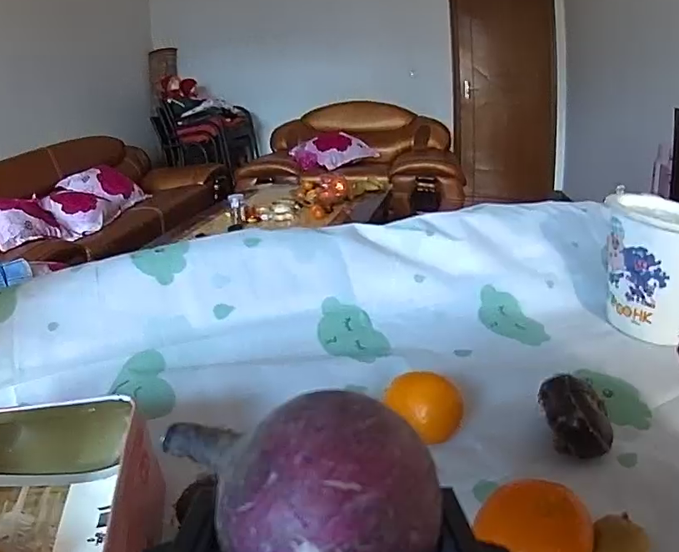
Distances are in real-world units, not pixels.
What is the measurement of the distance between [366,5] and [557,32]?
5.237 feet

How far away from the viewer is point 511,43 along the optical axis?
3.82 metres

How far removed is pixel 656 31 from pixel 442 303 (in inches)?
114.39

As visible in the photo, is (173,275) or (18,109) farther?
(18,109)

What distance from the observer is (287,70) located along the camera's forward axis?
4.11 meters

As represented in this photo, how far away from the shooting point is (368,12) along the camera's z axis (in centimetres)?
386.8

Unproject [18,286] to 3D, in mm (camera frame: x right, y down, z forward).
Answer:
(-234, -2, 322)

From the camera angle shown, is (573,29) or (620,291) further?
(573,29)

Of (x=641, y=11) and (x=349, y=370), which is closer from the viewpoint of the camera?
(x=349, y=370)

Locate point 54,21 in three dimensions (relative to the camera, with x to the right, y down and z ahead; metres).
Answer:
(-1.957, -1.923, 2.900)

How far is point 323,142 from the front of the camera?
11.535ft

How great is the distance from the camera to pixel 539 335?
1.140ft

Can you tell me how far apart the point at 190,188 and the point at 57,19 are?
169.3 centimetres

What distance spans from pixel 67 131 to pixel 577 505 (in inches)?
148.11

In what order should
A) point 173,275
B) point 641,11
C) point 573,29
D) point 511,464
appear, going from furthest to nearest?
1. point 573,29
2. point 641,11
3. point 173,275
4. point 511,464

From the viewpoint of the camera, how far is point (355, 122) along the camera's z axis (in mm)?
3770

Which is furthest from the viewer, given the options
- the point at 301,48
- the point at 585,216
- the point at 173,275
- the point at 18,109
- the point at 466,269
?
the point at 301,48

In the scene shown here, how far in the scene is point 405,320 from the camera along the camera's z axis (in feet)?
1.18

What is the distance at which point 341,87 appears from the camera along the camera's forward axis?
13.465 ft

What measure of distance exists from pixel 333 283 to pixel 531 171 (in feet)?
13.92

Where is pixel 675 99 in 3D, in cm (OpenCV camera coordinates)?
(173.6, -101.5, 214.8)

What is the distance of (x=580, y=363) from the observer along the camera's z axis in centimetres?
30.7

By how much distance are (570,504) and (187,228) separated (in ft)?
6.53
